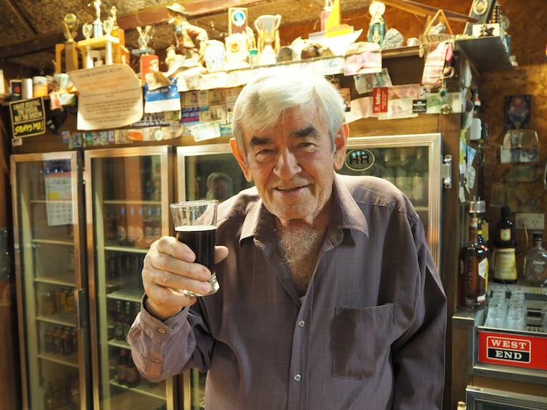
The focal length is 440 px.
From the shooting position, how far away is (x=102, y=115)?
9.59ft

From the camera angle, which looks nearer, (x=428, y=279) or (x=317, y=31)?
(x=428, y=279)

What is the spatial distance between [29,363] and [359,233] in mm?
3236

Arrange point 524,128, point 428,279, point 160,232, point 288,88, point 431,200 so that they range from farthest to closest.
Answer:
1. point 160,232
2. point 524,128
3. point 431,200
4. point 428,279
5. point 288,88

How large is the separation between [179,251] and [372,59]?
1.52m

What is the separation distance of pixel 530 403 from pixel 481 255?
2.16 feet

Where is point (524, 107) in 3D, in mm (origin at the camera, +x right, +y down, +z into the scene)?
(1446, -563, 2586)

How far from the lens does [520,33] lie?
259 centimetres

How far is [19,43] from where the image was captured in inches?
129

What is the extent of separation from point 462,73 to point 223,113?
4.27 ft

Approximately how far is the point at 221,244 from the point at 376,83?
124 centimetres

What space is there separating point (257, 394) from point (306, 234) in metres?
0.52

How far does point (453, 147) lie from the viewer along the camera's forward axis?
2061 millimetres

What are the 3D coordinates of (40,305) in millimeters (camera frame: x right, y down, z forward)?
(-1920, 828, 3593)

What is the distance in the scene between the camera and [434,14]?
7.14ft

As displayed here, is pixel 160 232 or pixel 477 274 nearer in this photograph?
pixel 477 274

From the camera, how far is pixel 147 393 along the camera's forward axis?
3.11 metres

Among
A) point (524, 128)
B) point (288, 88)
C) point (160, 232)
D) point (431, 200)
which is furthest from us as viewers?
point (160, 232)

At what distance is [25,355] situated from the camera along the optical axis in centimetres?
346

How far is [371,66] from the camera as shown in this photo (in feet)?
7.02

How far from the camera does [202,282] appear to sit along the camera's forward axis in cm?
106

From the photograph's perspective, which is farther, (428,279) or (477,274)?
(477,274)

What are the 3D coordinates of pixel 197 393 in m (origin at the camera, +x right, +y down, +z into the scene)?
(-0.49, 1.22, 2.83)
